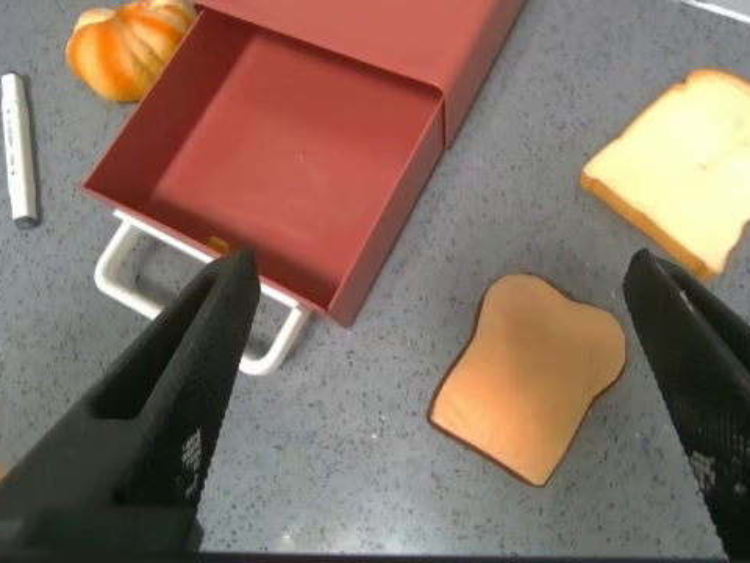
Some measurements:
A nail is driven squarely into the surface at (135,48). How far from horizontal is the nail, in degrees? 51 deg
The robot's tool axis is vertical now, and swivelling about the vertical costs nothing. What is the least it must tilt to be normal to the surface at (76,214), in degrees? 0 deg
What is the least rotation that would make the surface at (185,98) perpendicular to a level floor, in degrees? 0 deg
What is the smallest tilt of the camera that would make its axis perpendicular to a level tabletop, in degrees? 19 deg
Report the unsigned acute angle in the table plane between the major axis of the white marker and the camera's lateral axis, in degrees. 73 deg
